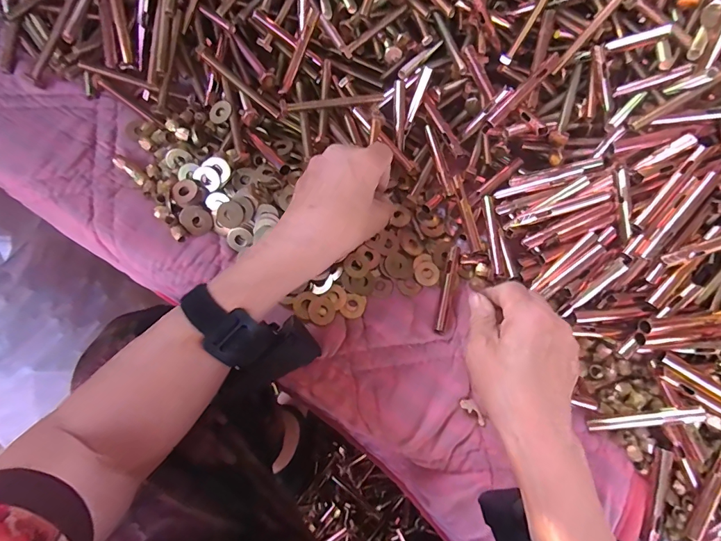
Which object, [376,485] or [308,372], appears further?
[376,485]

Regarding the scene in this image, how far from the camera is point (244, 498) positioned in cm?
36.2

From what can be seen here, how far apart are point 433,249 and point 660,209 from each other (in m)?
0.19

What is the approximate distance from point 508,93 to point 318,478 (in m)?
0.63

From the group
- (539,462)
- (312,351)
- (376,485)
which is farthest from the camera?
(376,485)

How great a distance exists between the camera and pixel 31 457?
0.23 m

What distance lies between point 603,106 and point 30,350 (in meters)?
0.77

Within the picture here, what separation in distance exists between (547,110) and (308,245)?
279 millimetres

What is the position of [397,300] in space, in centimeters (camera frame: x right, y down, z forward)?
(3.5, 2.8, 37.7)

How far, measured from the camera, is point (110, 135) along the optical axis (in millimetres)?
393

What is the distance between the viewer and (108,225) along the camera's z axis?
1.197ft

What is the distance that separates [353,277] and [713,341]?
0.994 feet

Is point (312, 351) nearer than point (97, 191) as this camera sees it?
Yes

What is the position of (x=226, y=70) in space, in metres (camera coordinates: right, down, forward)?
(-0.141, -0.211, 0.420)

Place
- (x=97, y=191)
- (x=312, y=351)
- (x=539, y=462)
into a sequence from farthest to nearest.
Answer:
1. (x=97, y=191)
2. (x=312, y=351)
3. (x=539, y=462)

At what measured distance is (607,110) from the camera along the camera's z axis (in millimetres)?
373

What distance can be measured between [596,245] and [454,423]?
20.1cm

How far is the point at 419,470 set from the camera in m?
0.37

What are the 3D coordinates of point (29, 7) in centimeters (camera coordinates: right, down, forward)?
(-32.3, -25.6, 38.7)

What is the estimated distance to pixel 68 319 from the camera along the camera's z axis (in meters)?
0.60

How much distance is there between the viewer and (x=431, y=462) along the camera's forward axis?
342 millimetres

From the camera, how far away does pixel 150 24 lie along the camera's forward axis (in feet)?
1.28

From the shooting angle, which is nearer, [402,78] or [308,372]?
[308,372]
